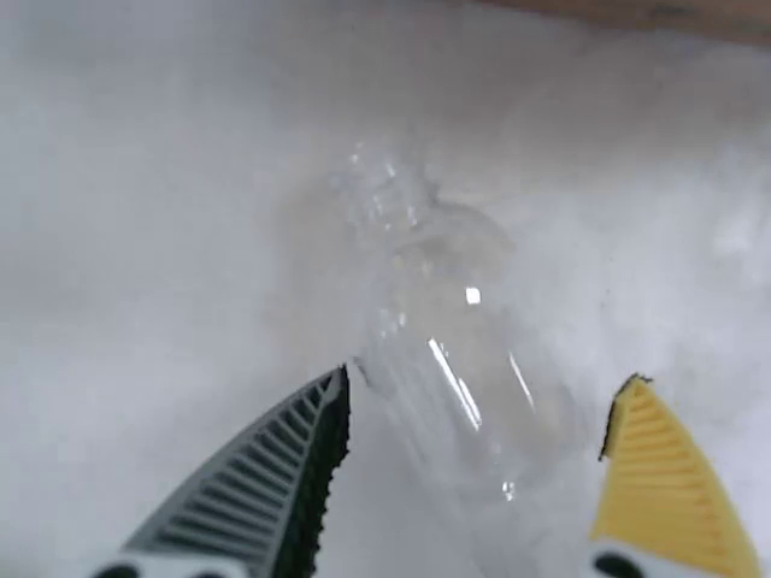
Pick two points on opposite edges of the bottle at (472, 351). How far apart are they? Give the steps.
Real size ~ 4.4 cm
Edge pixels: (375, 390), (526, 330)
Apparent size = sqrt((526 - 375)**2 + (390 - 330)**2) = 162 px
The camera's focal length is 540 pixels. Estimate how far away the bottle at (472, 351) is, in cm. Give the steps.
Distance from the camera = focal length * real size / apparent size = 540 * 4.4 / 162 = 14.7 cm
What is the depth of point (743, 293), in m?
0.146
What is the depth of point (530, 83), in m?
0.126
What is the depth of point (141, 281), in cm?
13.6
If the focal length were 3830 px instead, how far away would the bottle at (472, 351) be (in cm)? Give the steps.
Distance from the camera = focal length * real size / apparent size = 3830 * 4.4 / 162 = 104.0 cm
